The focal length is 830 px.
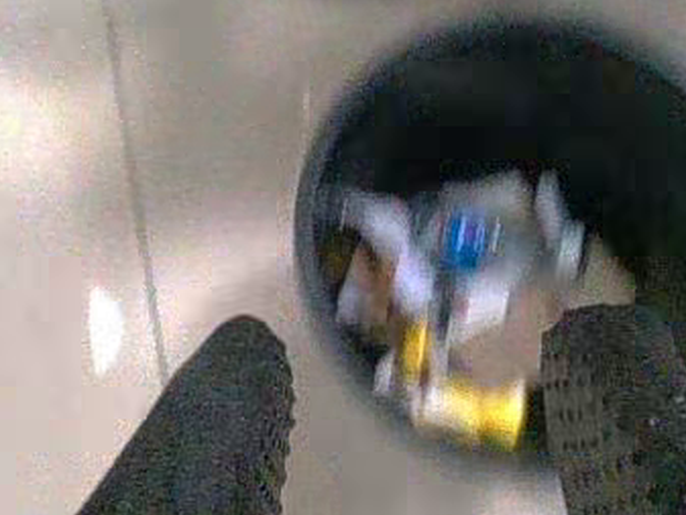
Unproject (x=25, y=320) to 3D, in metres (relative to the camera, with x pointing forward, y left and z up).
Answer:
(0.649, 0.248, -0.050)

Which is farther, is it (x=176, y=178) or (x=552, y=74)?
(x=176, y=178)

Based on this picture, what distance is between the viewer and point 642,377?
78 millimetres

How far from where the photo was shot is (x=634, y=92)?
1.506 ft

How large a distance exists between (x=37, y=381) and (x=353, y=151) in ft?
1.101

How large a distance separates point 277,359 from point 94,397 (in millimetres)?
585

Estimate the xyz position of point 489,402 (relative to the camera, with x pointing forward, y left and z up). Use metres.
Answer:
(0.517, -0.091, -0.091)

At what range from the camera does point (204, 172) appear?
0.674 m

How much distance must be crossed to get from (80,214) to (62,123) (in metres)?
0.079

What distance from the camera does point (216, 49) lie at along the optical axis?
0.694 metres

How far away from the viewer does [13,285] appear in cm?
65.5

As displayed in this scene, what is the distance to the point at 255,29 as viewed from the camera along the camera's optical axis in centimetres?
69.8

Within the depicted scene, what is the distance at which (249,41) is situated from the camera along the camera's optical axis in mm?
696

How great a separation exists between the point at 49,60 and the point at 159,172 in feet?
0.441

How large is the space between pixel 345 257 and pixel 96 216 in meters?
0.261

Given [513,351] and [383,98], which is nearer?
[383,98]

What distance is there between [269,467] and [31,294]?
24.57 inches

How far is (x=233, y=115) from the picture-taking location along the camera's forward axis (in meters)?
0.683

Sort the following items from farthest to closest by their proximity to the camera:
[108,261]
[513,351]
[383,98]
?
[108,261] → [513,351] → [383,98]

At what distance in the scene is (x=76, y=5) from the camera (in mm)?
701

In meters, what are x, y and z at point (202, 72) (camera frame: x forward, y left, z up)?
(0.691, 0.116, 0.151)

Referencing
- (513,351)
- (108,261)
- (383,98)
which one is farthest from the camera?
(108,261)

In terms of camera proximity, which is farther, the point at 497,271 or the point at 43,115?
the point at 43,115
